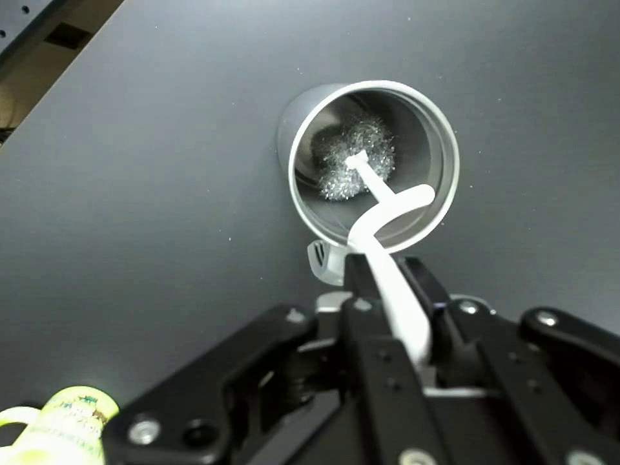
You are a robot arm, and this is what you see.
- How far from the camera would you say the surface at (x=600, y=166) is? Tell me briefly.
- The distance between the lens and the surface at (x=600, y=166) is 48.2 centimeters.
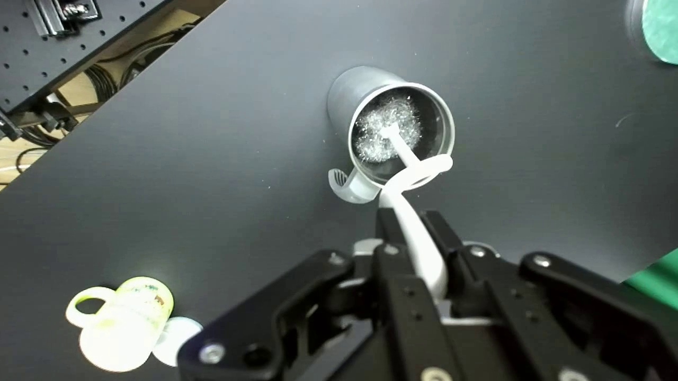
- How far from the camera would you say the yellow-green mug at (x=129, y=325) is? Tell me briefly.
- The distance between the lens and the yellow-green mug at (x=129, y=325) is 50.5 centimeters.
